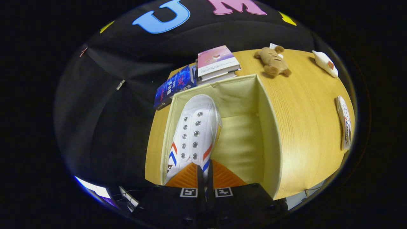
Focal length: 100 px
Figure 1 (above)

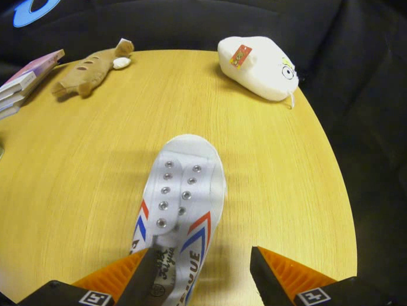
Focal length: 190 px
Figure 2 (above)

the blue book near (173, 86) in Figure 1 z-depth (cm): 47
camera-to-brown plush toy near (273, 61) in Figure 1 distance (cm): 29
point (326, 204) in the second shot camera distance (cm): 23
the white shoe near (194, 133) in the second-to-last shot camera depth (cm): 14
